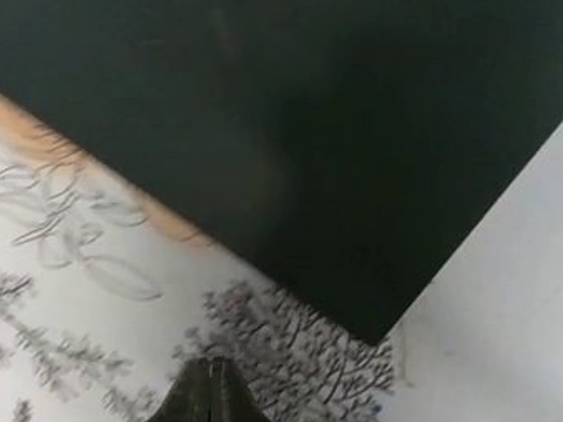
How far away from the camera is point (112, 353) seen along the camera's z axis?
0.525 ft

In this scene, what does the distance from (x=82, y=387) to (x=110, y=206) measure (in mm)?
54

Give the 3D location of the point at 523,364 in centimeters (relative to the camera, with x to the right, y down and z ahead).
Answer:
(4.8, 3.0, 13.0)

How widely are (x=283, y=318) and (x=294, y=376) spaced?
0.048ft

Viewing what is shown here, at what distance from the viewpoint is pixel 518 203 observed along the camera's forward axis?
122mm

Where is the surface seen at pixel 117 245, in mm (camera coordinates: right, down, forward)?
(-38, 8, 150)

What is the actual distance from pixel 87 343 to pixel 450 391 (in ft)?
0.291

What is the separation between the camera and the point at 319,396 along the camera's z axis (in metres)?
0.146

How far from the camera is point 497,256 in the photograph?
12.6 cm

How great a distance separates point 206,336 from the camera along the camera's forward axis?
0.150 m

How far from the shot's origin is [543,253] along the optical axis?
0.123 meters

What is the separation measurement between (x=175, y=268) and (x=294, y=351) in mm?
33

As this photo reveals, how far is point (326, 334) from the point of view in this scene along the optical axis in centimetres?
14.1

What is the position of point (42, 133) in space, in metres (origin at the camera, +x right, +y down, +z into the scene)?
(-0.054, -0.018, 0.147)

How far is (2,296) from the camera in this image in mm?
165

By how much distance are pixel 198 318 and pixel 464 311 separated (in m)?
0.058

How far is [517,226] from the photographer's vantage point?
0.405 feet
